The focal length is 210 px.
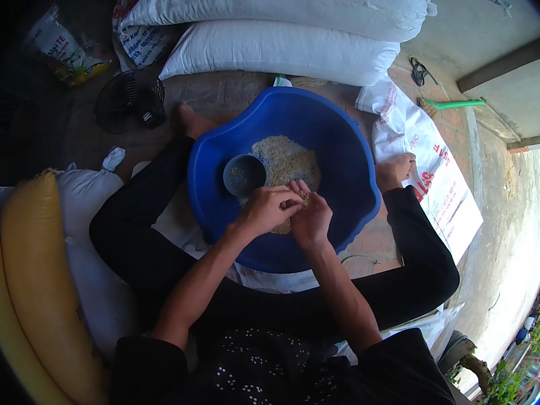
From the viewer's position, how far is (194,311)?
0.333 m

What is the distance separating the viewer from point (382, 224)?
680mm

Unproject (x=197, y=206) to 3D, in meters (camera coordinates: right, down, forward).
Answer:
(-0.166, 0.008, 0.457)

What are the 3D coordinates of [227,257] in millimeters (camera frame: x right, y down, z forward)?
(-81, 103, 375)

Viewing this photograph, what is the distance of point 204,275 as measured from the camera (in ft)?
1.150

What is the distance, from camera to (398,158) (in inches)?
24.50

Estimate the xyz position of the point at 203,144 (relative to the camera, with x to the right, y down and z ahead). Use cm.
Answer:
(-15.9, -13.6, 46.1)

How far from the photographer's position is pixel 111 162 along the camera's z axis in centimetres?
52.1

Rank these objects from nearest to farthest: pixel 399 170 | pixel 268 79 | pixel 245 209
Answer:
pixel 245 209
pixel 399 170
pixel 268 79

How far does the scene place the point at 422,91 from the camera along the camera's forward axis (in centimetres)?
69.2

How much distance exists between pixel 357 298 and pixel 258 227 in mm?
245

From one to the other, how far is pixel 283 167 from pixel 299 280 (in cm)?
38.1

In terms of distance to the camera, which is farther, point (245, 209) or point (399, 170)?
point (399, 170)

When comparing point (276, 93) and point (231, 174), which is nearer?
point (276, 93)

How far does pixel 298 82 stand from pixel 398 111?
1.206 feet

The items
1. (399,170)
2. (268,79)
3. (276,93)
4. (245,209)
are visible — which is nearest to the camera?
(245,209)

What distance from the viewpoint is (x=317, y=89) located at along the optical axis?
65.5cm

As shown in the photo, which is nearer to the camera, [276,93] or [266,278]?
[276,93]

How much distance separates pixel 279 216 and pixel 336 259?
5.67 inches

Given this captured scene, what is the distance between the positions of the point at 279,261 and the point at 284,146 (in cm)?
35.8

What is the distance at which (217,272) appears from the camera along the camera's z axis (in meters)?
0.369

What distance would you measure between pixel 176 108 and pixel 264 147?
0.341 metres

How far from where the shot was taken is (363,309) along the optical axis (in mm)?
339
